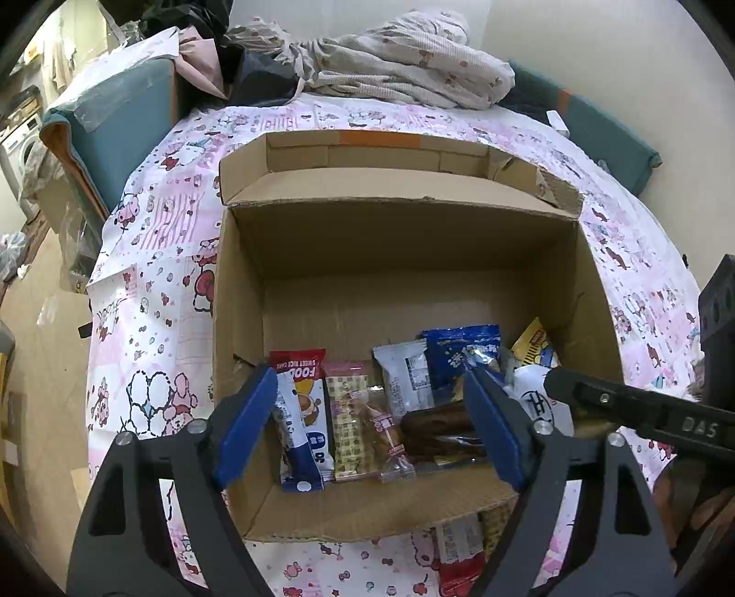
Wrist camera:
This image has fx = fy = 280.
I need to know which is nearer the camera, the surface at x=556, y=398 or the surface at x=524, y=305. Answer in a sentence.
The surface at x=556, y=398 and the surface at x=524, y=305 differ in depth, and the closer of them is the surface at x=556, y=398.
Depth order question: does the surface at x=528, y=314 come after the surface at x=518, y=436 going away from the camera?
Yes
camera to the surface at x=527, y=242 distance pls
[centimetres] Answer in a sentence.
The range from the camera to the surface at x=527, y=242 is 22.8 centimetres.
What's the range from the camera to the surface at x=534, y=326, in centimetres? Answer in a sentence.
Along the camera's viewing axis, the surface at x=534, y=326 is 24.1 centimetres out.
How far does the camera sit from the surface at x=305, y=70, in centimetres? Answer in a sentence.
Along the camera's viewing axis, the surface at x=305, y=70 is 74.4 centimetres out.
